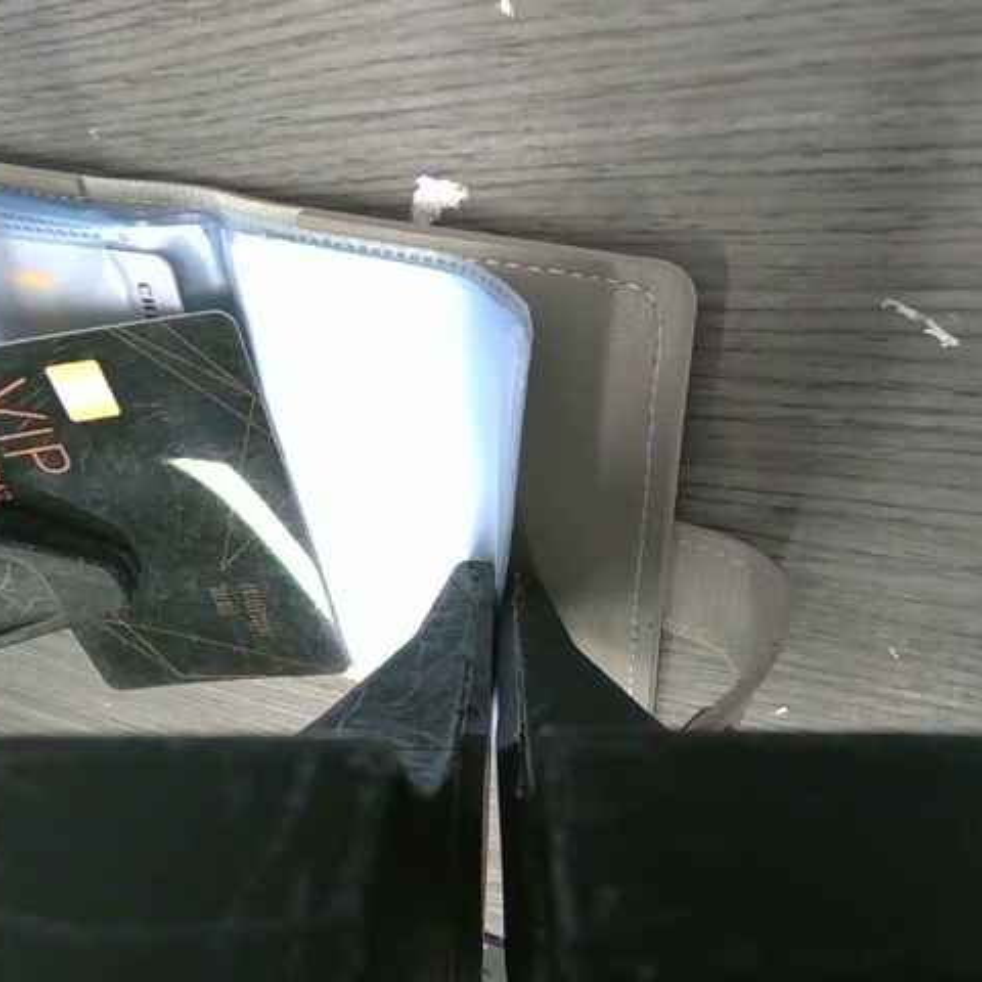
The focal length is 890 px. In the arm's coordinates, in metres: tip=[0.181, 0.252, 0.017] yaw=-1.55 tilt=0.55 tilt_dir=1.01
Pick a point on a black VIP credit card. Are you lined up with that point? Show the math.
Black VIP credit card: pixel (105, 418)
Where the gripper would land: (518, 570)
Gap right in the picture ≈ -0.066 m
Gap up in the picture ≈ 0.025 m
Picture right, in the arm's axes = (cos(yaw), sin(yaw)) = (cos(-1.55), sin(-1.55)) = (0.021, -1.000)
Picture up, in the arm's axes = (-sin(yaw), cos(yaw)) = (1.000, 0.021)
Move = gap right × picture right + gap up × picture up = -0.066 × (0.021, -1.000) + 0.025 × (1.000, 0.021) = (0.024, 0.067) m
Target = tip + move = (0.181, 0.252) + (0.024, 0.067) = (0.205, 0.319) m
Distance to move = √(0.024² + 0.067²) = 0.071 m
Lined up (within 0.02 m)? 0.071 ≥ 0.02, so no
